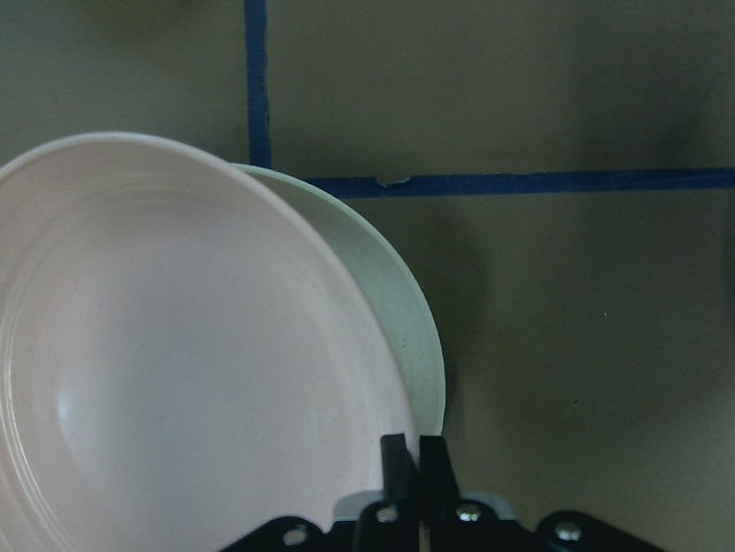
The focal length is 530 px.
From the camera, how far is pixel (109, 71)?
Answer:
9.7in.
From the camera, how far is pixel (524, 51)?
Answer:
9.9in.
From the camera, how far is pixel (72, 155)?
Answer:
6.7in.
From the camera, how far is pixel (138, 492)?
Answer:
7.7in.
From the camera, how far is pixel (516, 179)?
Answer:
10.1in.
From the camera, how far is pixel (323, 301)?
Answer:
7.0in.
